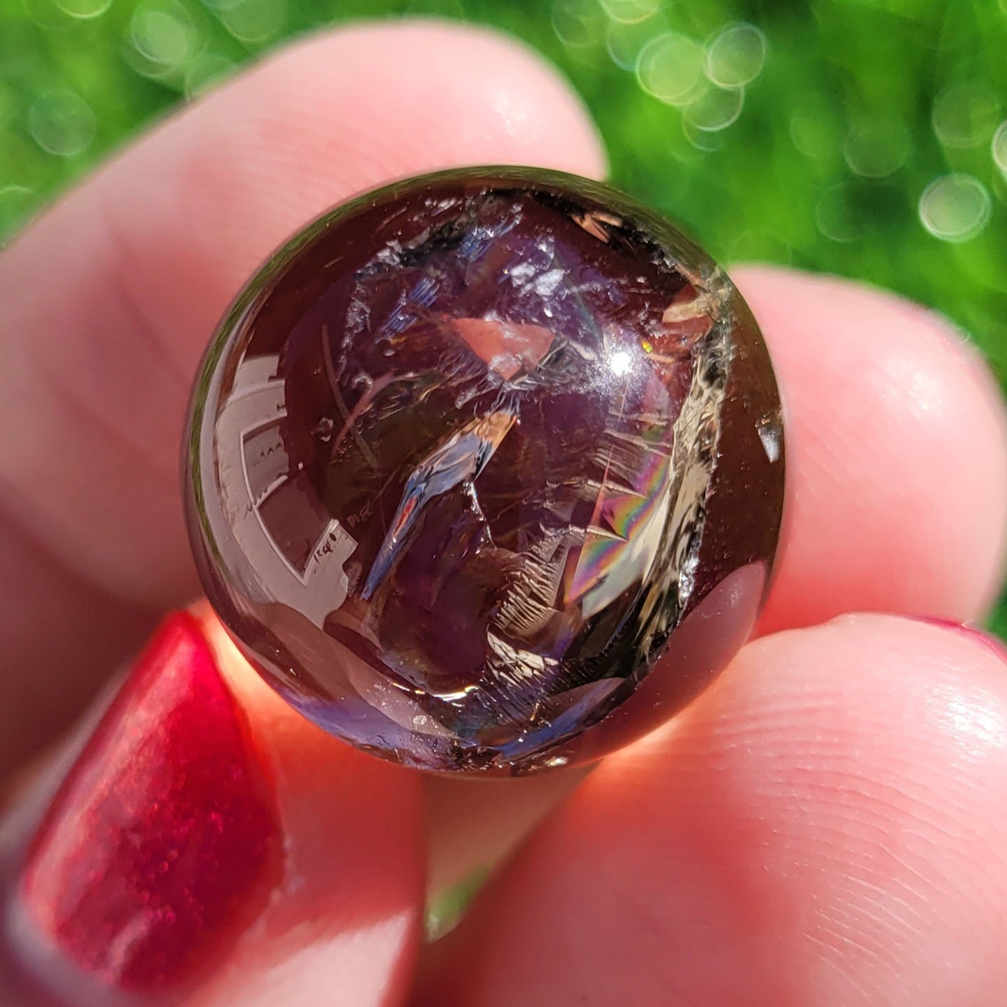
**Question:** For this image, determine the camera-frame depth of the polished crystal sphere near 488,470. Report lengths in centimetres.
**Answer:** about 6.6 cm

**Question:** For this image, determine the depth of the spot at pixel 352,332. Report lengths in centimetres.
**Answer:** about 6.8 cm

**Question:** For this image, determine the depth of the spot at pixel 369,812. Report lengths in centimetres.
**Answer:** about 8.5 cm

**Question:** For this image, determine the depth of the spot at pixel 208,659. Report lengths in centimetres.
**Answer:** about 8.4 cm

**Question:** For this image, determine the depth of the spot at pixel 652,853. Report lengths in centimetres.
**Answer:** about 8.2 cm

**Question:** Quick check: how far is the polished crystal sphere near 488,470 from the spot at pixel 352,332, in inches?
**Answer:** about 0.3 in

